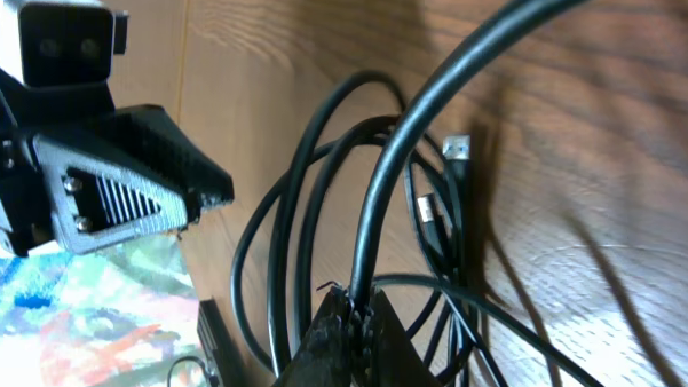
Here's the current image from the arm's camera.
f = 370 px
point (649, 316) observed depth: 12.8 cm
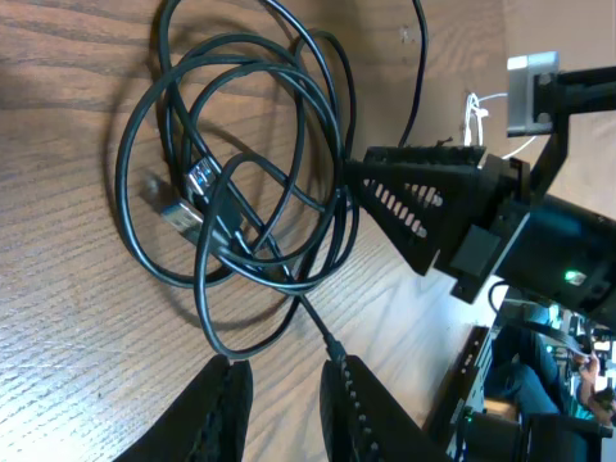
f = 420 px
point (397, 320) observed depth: 41.1 cm
